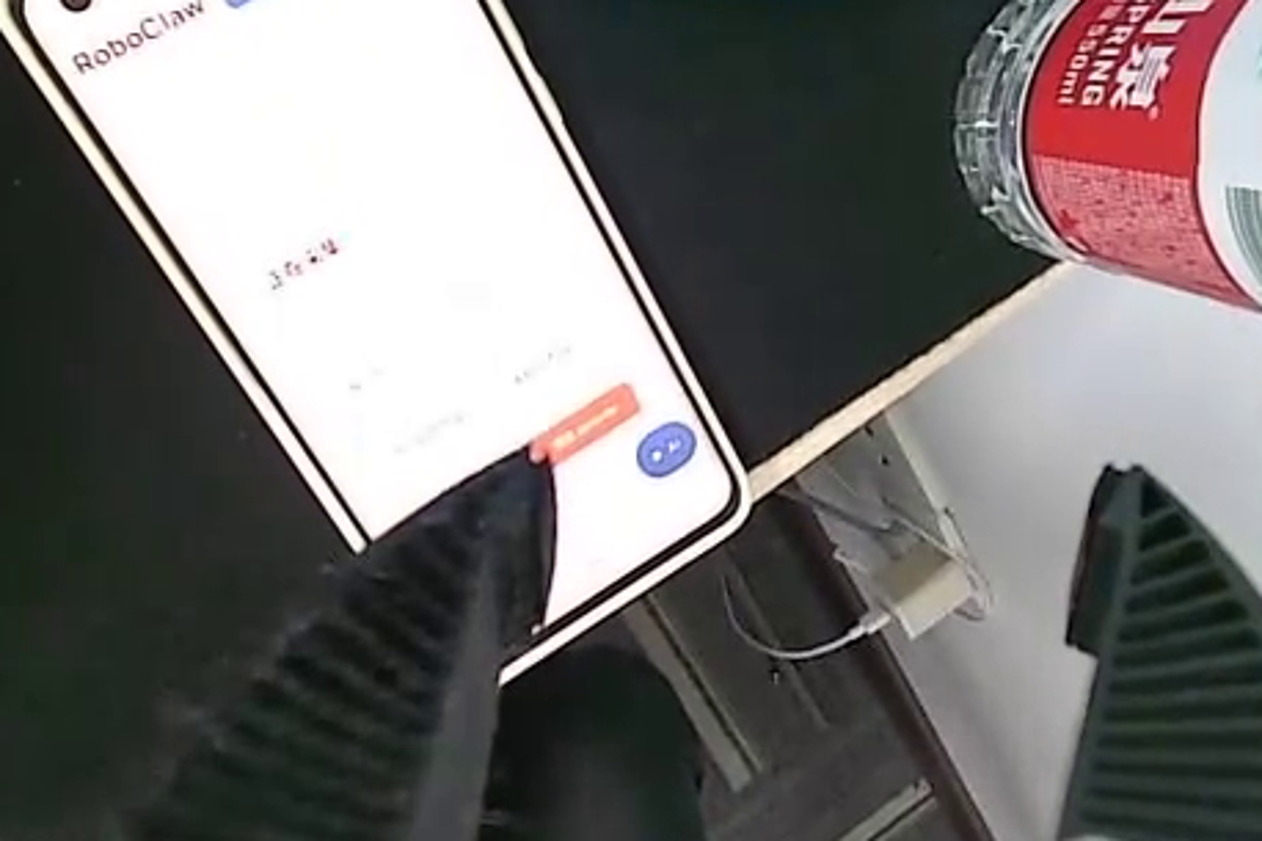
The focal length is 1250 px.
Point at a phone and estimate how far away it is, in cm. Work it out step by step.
Location: (365, 205)
Edge pixels: (209, 341), (571, 141)
Apparent size = sqrt((571 - 209)^2 + (341 - 141)^2) = 414 px
True size: about 7.8 cm
Distance from the camera = focal length * true size / apparent size = 1250 * 7.8 / 414 = 23.6 cm
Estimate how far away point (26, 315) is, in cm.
22.4
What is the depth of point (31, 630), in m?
0.237
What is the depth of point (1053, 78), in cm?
24.6
